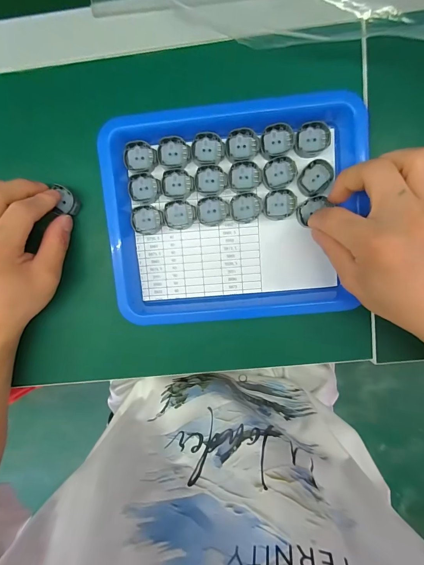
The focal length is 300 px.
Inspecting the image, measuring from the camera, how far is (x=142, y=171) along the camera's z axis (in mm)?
263

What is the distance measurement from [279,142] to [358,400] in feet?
3.472

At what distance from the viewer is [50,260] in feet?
0.829

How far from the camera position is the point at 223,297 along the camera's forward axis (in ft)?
0.914

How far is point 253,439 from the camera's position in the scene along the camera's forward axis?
25.0 centimetres

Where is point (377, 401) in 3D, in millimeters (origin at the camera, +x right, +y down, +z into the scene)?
(579, 419, 1039)

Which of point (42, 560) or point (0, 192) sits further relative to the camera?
point (0, 192)

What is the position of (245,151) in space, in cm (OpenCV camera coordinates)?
(2.9, -11.2, 25.8)

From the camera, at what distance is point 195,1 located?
24.2cm

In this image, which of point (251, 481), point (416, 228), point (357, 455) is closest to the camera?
point (416, 228)

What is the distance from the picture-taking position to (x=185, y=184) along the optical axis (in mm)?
264

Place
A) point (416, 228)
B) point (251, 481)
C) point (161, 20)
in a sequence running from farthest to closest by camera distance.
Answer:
point (161, 20) > point (251, 481) > point (416, 228)

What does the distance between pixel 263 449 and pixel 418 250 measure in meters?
0.187

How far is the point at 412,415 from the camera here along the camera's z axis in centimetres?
105.7

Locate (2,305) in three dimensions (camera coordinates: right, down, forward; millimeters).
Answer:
(-169, 19, 239)

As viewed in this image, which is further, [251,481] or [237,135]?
[237,135]

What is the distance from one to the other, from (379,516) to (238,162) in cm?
31.6

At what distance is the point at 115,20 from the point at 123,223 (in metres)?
0.169

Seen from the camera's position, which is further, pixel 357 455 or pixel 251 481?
pixel 357 455

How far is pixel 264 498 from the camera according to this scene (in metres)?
0.208

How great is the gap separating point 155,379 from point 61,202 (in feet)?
0.695

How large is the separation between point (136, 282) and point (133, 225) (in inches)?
2.05

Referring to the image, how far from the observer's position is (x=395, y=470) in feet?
3.573
